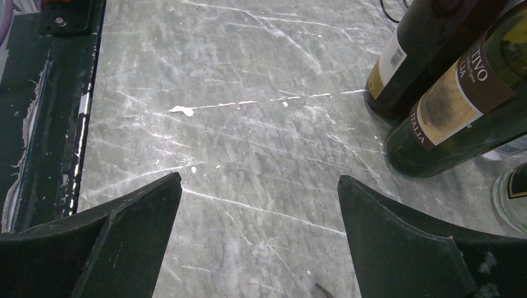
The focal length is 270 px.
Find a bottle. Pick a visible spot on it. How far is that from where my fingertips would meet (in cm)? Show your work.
Where the fingertips would meet: pixel (257, 181), depth ≈ 14.9 cm
Bottle: pixel (467, 117), depth ≈ 19.8 cm
Ahead = object depth - fingertip depth = 19.8 - 14.9 = 4.9 cm
Right of the fingertips ≈ 15.3 cm
Down from the fingertips ≈ -4.1 cm
Distance = √(ahead² + right² + down²) = √(4.9² + 15.3² + (-4.1)²) = 16.6 cm
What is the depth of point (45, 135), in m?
0.334
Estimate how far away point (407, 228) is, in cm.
7.6
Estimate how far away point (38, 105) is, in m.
0.348
